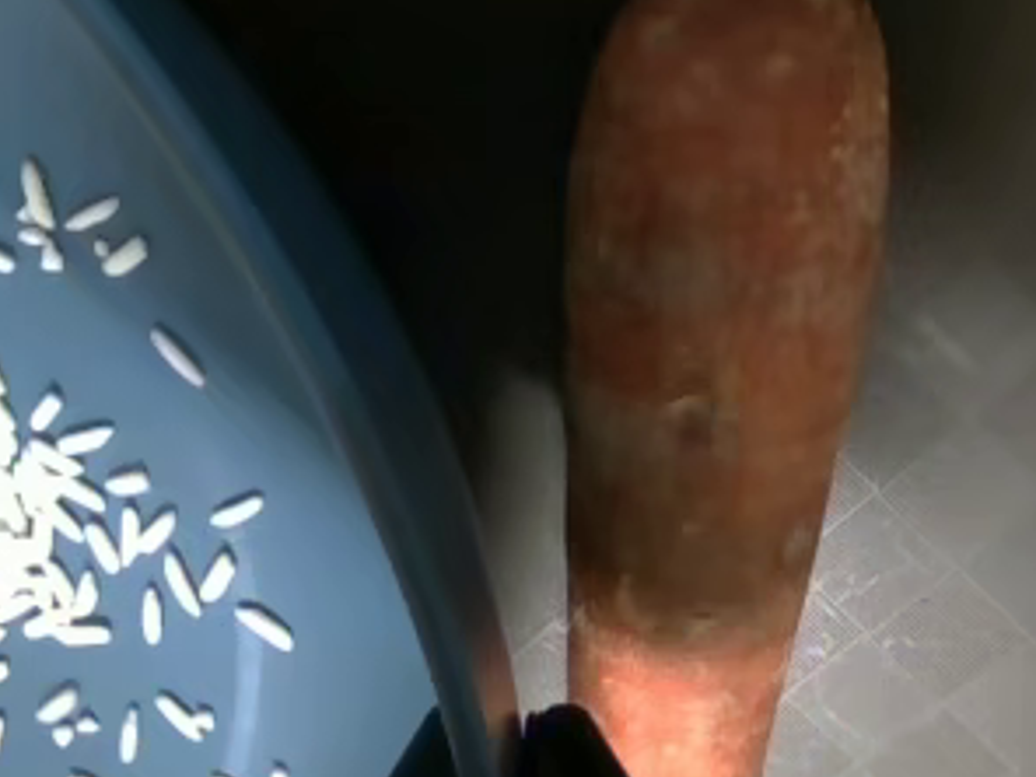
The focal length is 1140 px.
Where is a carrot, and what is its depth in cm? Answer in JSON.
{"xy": [733, 155], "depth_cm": 9.0}
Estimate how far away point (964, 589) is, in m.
0.125
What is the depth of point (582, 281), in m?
0.102
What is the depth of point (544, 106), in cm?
11.5
